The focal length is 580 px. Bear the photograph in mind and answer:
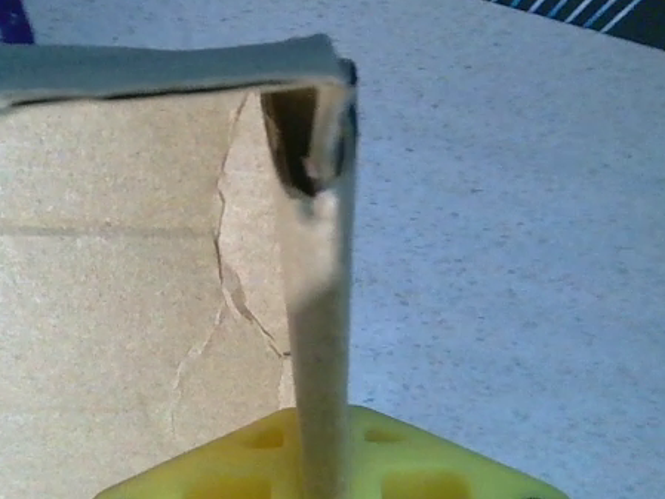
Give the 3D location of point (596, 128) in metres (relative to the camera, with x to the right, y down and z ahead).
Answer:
(0.224, -0.104, 0.493)

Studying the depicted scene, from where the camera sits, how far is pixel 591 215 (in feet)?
1.532

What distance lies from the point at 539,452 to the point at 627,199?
22.1 centimetres

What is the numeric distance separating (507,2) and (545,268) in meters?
0.239

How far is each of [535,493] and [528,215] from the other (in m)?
0.409

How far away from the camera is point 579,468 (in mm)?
406

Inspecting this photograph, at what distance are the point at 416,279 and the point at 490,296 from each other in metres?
0.058

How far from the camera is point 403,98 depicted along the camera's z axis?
44.8cm

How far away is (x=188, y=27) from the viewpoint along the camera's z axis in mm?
416

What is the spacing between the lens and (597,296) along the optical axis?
0.448 meters

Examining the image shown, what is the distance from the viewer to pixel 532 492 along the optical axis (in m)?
0.066

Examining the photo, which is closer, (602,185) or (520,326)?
(520,326)

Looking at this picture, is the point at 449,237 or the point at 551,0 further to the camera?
the point at 551,0

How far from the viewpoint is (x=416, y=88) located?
1.491 ft

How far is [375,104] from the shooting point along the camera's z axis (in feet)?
1.445

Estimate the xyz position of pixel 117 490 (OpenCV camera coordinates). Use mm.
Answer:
(-25, 28, 67)

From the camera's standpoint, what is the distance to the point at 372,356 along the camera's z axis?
1.272 ft

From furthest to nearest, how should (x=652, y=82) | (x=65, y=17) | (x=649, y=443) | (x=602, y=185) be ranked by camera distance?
(x=652, y=82) > (x=602, y=185) > (x=649, y=443) > (x=65, y=17)

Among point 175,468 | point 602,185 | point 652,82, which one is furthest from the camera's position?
point 652,82

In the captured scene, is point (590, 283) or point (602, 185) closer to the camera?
point (590, 283)

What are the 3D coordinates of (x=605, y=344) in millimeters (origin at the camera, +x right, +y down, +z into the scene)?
(203, 70, 438)

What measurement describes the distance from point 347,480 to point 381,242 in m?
0.347

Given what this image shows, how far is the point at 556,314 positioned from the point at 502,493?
0.396 meters
